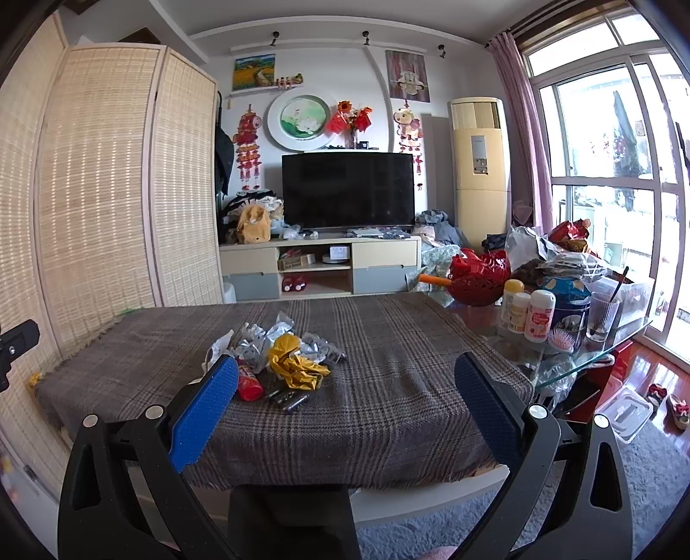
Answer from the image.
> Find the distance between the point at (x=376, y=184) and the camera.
204.1 centimeters
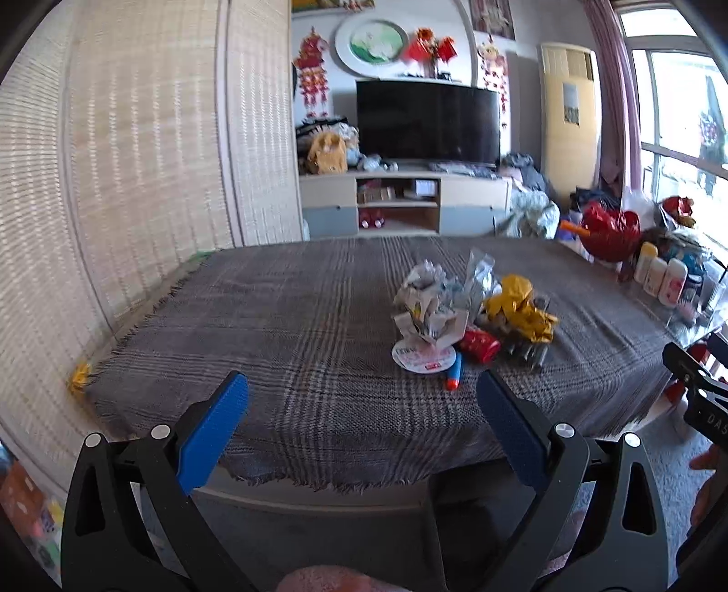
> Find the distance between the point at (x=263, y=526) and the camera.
39.3 centimeters
